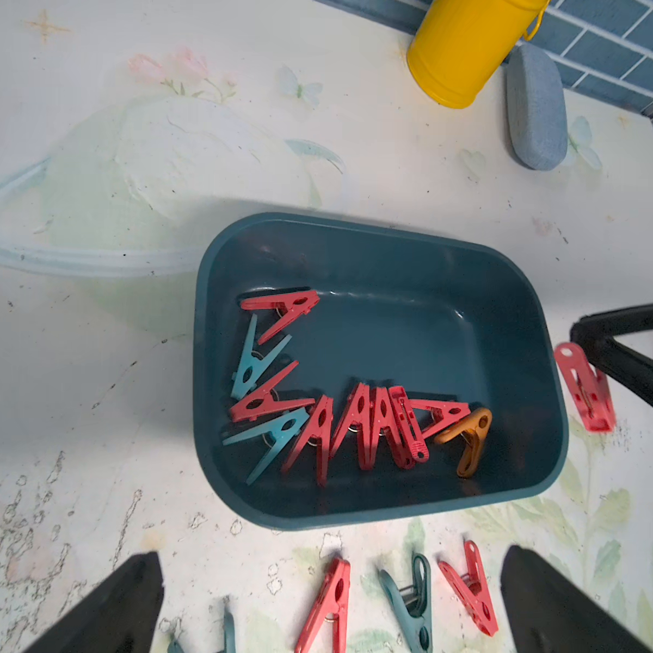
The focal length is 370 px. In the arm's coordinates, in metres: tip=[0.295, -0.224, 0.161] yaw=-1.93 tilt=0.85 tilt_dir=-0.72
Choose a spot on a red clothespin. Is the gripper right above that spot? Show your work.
Red clothespin: pixel (582, 390)
Where the gripper would land: (265, 518)
Error right in the picture ≈ 0.140 m
Error up in the picture ≈ 0.053 m
Picture right, in the arm's axes = (cos(yaw), sin(yaw)) = (cos(-1.93), sin(-1.93)) = (-0.352, -0.936)
Picture up, in the arm's axes = (-sin(yaw), cos(yaw)) = (0.936, -0.352)
Move = error right · picture right + error up · picture up = 0.140 · (-0.352, -0.936) + 0.053 · (0.936, -0.352) = (0.000, -0.150) m
Goal = tip + move = (0.295, -0.224) + (0.000, -0.150) = (0.295, -0.374) m
Distance to move = √(0.000² + (-0.150)²) = 0.150 m
Lined up (within 0.02 m)? 0.150 ≥ 0.02, so no
